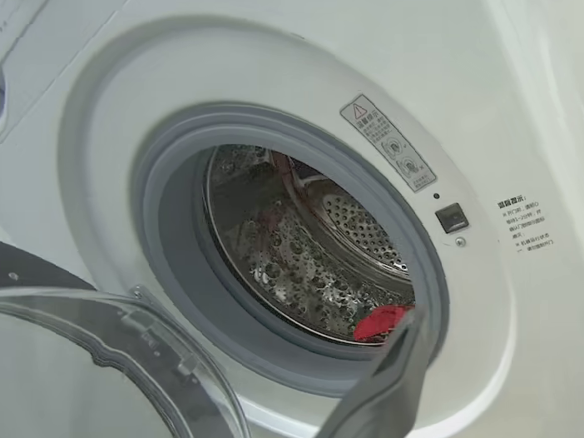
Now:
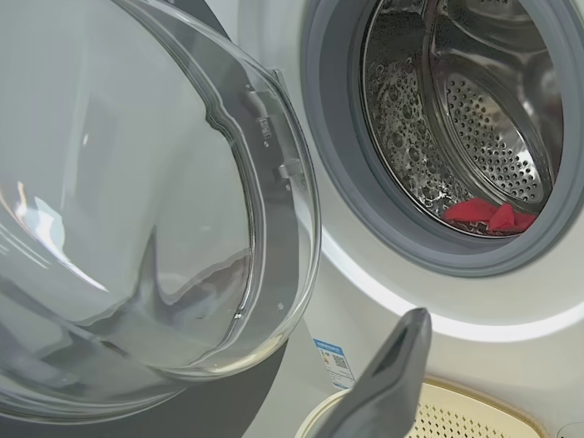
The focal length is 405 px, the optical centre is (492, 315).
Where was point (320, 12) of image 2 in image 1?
[154, 223]
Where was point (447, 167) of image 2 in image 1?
[361, 275]
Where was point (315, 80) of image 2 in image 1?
[178, 277]
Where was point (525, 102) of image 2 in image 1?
hidden
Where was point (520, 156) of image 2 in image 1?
hidden
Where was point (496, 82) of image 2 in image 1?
hidden
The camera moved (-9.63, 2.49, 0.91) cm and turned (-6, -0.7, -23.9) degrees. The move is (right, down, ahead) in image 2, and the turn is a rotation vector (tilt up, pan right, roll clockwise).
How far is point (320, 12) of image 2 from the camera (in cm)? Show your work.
Same point in image 1: (154, 223)
Lens distortion: too large to triangulate
Depth by eye ≈ 36.8 cm
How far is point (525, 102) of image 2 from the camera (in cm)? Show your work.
Same point in image 1: hidden, so can't triangulate
Depth by eye ≈ 65.8 cm
